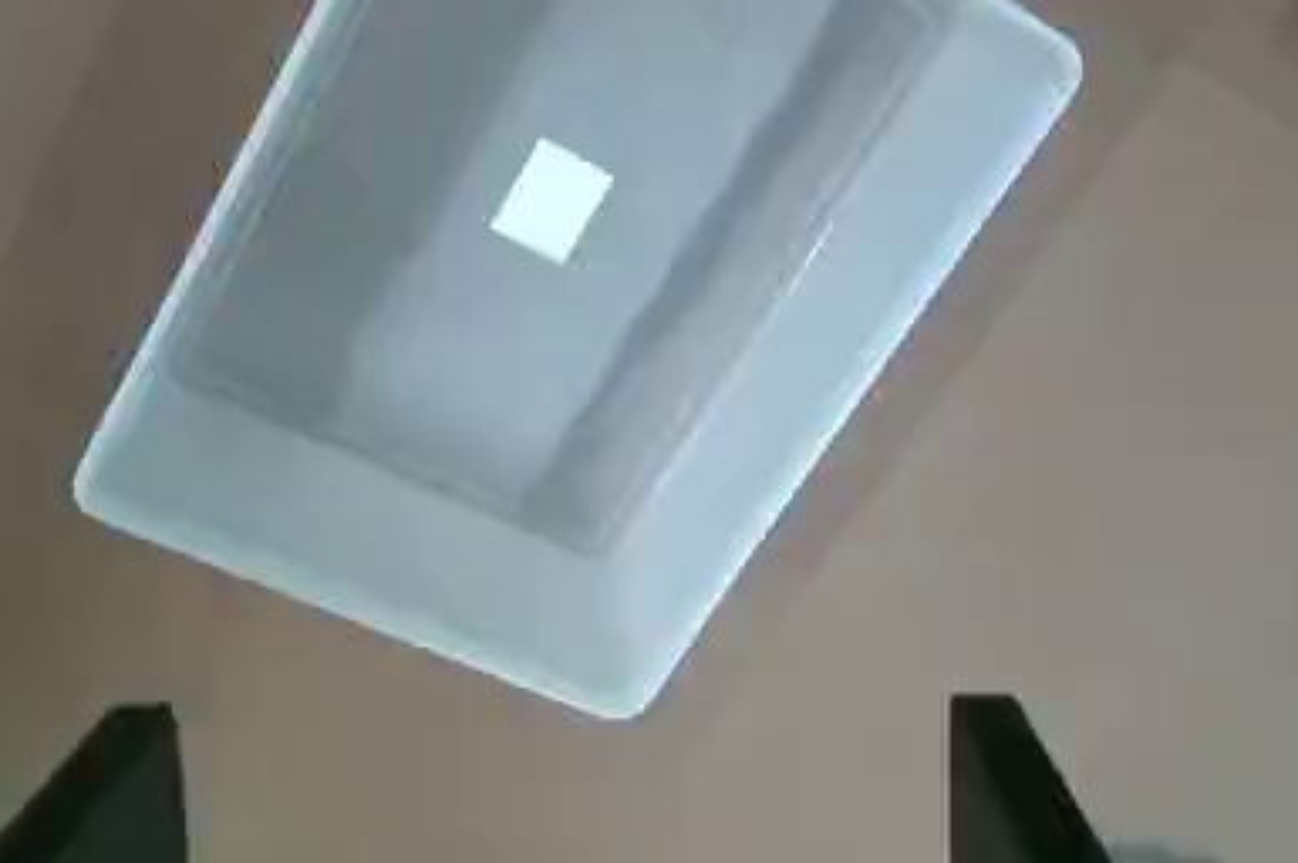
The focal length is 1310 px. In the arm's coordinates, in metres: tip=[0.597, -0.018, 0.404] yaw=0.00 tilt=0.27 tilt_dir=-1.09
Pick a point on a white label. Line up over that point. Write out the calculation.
White label: at (557, 190)
Where the gripper would land: (506, 46)
Gap right in the picture ≈ 0.019 m
Gap up in the picture ≈ -0.062 m
Picture right, in the arm's axes = (cos(yaw), sin(yaw)) = (cos(0.00), sin(0.00)) = (1.000, 0.000)
Picture up, in the arm's axes = (-sin(yaw), cos(yaw)) = (0.000, 1.000)
Move = gap right × picture right + gap up × picture up = 0.019 × (1.000, 0.000) + (-0.062) × (0.000, 1.000) = (0.019, -0.062) m
New position = tip + move = (0.597, -0.018) + (0.019, -0.062) = (0.616, -0.080) m
Distance to move = √(0.019² + (-0.062)²) = 0.065 m
Lined up before moving (within 0.02 m)? 0.065 ≥ 0.02, so no
